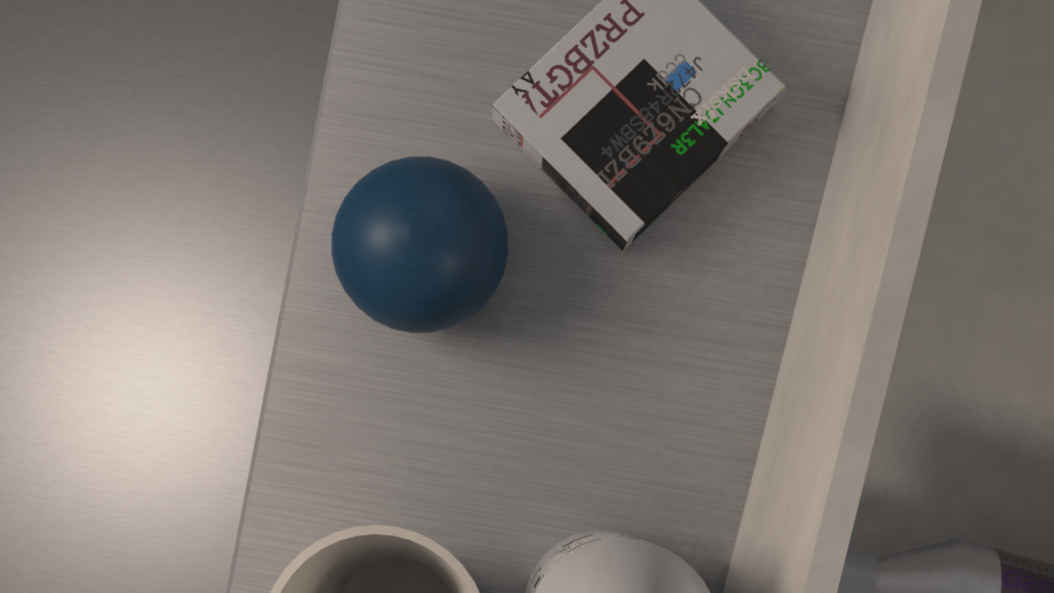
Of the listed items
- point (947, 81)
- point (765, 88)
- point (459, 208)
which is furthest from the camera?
point (765, 88)

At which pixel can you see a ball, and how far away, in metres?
(419,244), 0.608 metres

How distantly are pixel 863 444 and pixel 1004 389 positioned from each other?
0.192m

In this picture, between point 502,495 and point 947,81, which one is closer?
point 947,81

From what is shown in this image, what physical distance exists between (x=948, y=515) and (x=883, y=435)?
3.9 cm

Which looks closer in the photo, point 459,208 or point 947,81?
point 947,81

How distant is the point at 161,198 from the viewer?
1.381 meters

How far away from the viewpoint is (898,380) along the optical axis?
668 mm

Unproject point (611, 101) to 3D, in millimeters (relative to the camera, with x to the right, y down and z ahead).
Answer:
(32, -75, 654)

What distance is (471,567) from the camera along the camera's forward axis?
661 millimetres

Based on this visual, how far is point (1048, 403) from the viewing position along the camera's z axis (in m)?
0.667

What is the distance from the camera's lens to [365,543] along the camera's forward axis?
58.3cm

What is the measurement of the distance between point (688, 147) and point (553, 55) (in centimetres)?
6.3

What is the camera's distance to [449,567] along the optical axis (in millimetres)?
563

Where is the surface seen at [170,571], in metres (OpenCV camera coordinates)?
(-0.282, 0.217, 1.347)

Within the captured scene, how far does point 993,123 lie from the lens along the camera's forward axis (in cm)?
68.0

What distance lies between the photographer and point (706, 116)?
65.4cm

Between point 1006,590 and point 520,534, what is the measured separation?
7.21 inches
